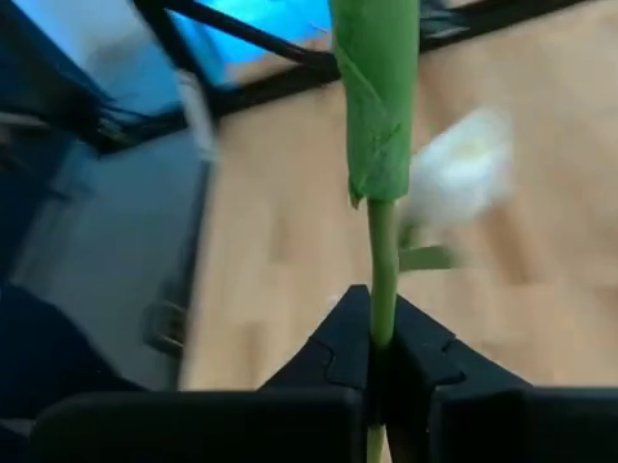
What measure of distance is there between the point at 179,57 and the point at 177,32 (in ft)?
0.130

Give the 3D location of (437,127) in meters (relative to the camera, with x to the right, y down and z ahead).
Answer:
(0.181, -0.146, 0.580)

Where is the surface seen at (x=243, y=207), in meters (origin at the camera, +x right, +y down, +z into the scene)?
(-0.094, -0.035, 0.622)

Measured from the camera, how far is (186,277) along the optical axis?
577 mm

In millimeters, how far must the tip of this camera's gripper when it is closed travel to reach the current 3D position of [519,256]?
382

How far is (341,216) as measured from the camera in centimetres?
54.7

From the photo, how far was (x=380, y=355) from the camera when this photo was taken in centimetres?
8.5

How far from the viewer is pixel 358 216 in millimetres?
537

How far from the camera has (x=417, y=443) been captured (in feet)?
0.219

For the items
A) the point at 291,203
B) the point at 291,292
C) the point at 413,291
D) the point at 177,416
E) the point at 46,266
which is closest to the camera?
the point at 177,416

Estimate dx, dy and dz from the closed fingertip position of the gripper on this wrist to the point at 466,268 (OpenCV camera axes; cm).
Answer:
(15.4, 2.1, 33.5)

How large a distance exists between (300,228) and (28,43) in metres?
0.541

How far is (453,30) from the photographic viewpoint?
669 millimetres

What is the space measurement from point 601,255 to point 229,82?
0.683m

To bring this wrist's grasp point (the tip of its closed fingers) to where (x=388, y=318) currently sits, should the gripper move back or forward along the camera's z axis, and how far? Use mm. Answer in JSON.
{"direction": "back", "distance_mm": 27}

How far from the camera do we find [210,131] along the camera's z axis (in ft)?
2.386

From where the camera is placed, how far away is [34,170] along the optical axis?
8.016ft

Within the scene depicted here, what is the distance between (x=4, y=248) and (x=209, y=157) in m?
2.015

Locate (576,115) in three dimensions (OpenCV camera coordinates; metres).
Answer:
(0.339, -0.148, 0.508)

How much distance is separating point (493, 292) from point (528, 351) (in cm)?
6.7

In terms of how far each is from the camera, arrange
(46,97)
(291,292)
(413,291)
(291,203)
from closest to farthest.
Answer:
(413,291) → (291,292) → (291,203) → (46,97)

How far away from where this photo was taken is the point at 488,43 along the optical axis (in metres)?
0.650

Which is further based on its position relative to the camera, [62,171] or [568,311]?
[62,171]

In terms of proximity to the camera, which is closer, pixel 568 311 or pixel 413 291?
pixel 568 311

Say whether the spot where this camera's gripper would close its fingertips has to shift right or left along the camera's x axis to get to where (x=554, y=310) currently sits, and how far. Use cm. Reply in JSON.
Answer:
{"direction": "right", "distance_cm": 21.8}

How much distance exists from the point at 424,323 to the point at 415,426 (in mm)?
20

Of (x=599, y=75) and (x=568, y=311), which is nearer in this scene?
(x=568, y=311)
